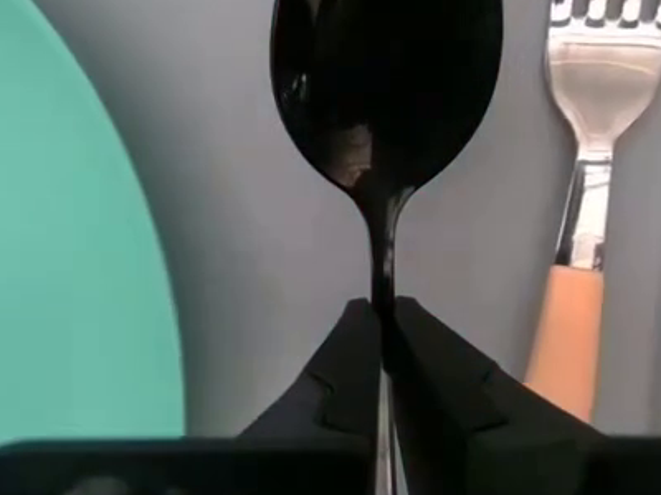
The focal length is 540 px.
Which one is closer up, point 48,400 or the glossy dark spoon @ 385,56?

glossy dark spoon @ 385,56

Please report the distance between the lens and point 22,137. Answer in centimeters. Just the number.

13.6

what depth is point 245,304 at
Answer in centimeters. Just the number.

13.1

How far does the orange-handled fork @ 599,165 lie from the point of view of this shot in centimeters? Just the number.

10.6

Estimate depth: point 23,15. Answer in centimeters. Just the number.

12.7

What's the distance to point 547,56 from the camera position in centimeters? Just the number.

10.6

